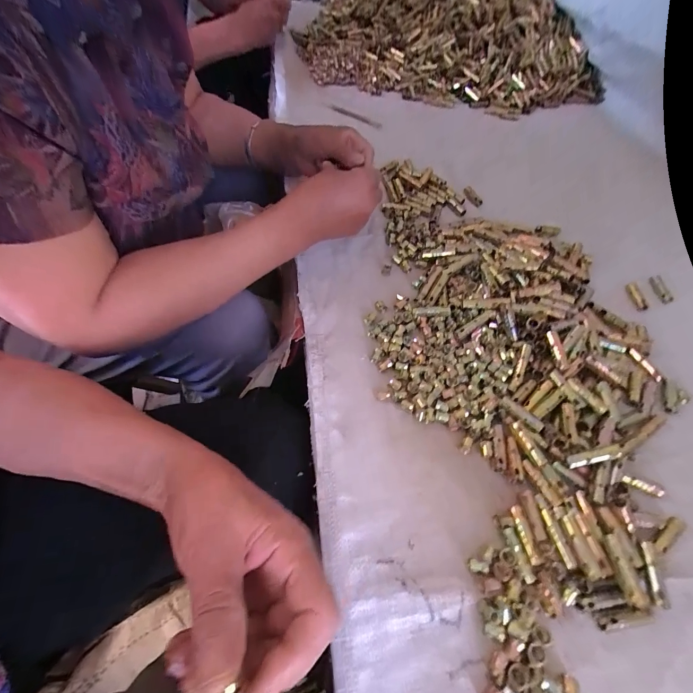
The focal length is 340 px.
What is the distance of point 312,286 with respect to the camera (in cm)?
39.9

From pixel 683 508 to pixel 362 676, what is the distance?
301mm

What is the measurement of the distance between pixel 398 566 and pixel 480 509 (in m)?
0.083

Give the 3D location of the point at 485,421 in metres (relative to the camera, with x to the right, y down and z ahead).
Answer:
(0.131, 0.071, 0.324)

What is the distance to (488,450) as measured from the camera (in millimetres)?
308

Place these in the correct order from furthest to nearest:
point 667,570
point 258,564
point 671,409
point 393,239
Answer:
1. point 393,239
2. point 671,409
3. point 667,570
4. point 258,564

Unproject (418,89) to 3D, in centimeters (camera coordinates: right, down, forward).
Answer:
(17.2, -61.1, 81.1)

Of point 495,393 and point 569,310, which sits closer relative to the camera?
point 495,393

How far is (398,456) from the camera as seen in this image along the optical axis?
0.312 meters

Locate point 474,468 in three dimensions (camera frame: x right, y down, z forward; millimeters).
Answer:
(114, 108, 304)

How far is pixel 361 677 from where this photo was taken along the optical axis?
221mm

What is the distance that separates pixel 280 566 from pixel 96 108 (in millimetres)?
365

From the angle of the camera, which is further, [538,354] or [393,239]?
[393,239]

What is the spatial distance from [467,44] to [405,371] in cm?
91.2

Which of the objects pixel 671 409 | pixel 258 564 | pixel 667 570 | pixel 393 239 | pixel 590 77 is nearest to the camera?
pixel 258 564

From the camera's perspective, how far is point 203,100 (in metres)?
0.522

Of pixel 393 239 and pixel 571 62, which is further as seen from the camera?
pixel 571 62

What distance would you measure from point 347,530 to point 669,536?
261mm

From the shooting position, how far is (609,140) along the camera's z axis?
2.481 feet

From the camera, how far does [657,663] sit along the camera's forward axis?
23.5 cm

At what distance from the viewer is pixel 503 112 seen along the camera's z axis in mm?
763

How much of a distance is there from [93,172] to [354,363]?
0.281 metres

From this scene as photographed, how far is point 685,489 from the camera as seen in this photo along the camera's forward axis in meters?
0.311
